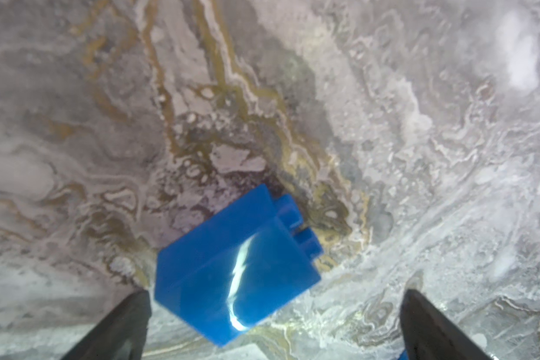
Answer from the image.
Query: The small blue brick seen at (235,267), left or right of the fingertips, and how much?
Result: 0.4in left.
